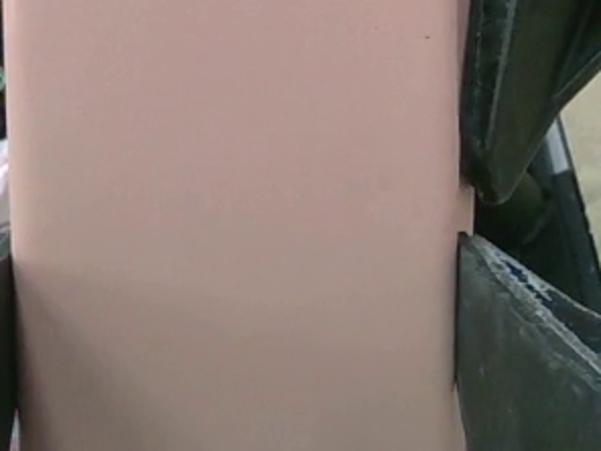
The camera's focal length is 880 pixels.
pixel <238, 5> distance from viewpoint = 12.9 centimeters
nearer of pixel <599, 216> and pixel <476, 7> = Pixel <476, 7>
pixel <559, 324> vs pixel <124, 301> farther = Pixel <124, 301>
